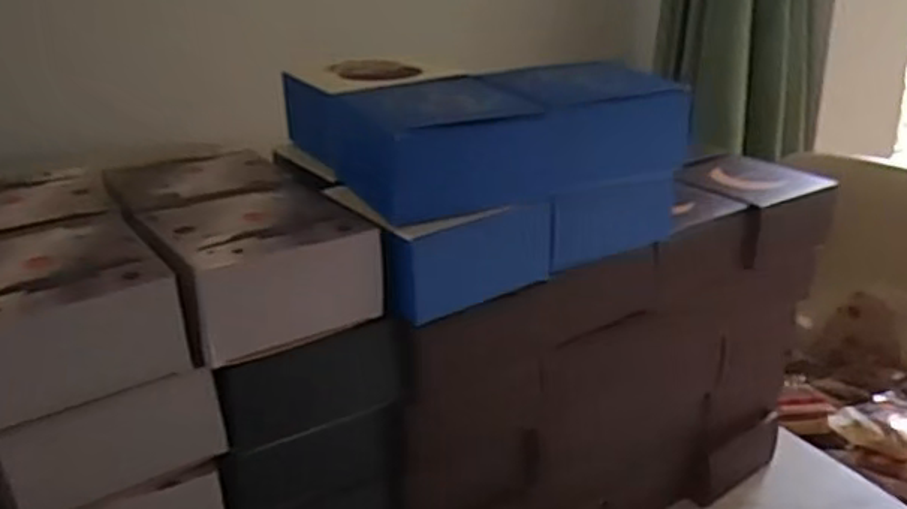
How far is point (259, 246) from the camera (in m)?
0.397
